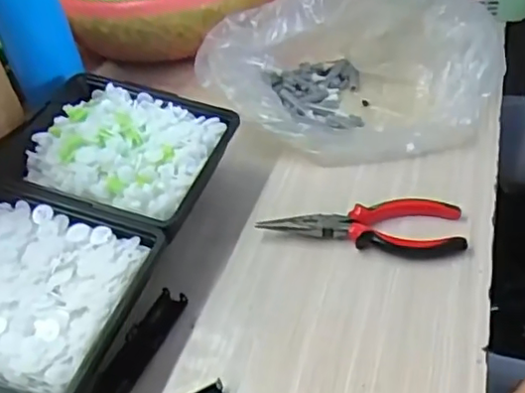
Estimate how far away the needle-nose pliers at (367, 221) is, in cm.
49.3
